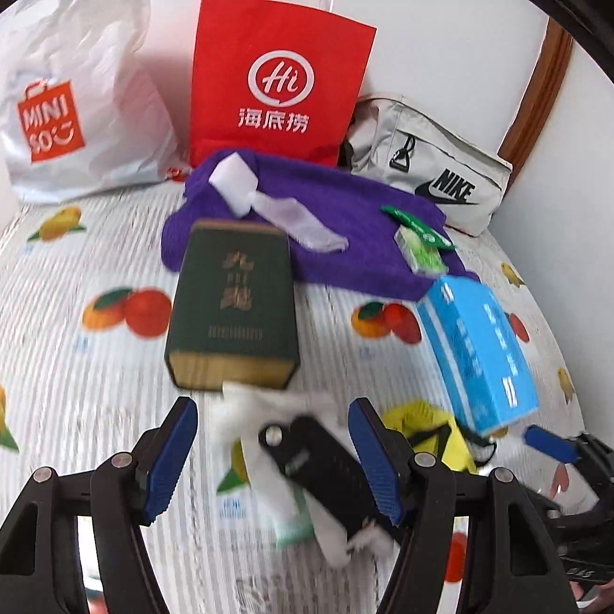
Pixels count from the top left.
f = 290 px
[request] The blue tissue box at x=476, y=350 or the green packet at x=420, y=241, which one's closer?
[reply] blue tissue box
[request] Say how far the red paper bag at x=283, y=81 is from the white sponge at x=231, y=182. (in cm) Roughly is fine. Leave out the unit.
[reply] 17
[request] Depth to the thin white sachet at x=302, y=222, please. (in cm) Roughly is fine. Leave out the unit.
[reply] 32
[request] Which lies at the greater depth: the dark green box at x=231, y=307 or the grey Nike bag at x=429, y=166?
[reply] grey Nike bag
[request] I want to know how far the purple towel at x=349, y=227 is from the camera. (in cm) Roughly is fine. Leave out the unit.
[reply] 35
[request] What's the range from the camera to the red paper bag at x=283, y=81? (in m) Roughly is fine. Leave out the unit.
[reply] 0.27
